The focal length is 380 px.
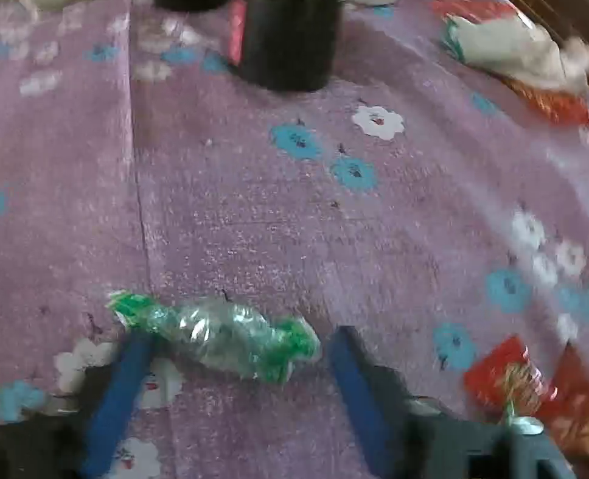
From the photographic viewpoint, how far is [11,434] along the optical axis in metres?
0.054

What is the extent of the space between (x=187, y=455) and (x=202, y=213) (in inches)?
3.54

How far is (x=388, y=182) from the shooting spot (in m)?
0.171

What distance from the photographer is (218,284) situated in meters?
0.132

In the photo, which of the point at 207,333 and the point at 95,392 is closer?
the point at 95,392

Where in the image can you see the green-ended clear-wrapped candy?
(215, 332)

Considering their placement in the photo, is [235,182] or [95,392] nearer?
[95,392]

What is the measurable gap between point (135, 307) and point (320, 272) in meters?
0.069

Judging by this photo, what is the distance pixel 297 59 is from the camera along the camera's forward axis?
17.8cm

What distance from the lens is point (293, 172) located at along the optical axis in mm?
163

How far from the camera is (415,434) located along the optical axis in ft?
0.234

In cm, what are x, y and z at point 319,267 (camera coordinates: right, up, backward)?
(0.9, -1.1, -14.3)

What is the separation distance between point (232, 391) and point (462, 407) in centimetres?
8.9

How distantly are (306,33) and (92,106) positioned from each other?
0.377ft

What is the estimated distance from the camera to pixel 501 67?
0.232m

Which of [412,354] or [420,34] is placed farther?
[420,34]

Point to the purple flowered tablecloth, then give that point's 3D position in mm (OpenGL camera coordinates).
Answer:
(257, 213), at (-15, 10, -149)

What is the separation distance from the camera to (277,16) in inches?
6.24

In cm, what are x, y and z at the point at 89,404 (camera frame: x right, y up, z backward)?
(-4.4, -3.7, -6.9)
